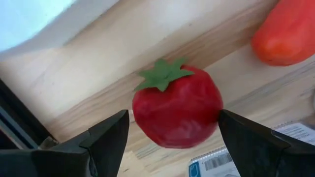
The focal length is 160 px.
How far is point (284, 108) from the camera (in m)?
0.158
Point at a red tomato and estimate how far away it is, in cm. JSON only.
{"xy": [178, 111], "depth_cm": 10.4}
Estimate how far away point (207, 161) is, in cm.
16.1
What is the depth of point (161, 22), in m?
0.144
